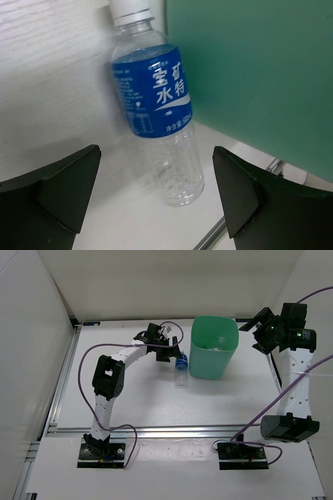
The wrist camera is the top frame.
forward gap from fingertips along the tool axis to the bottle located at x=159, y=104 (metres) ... 0.04
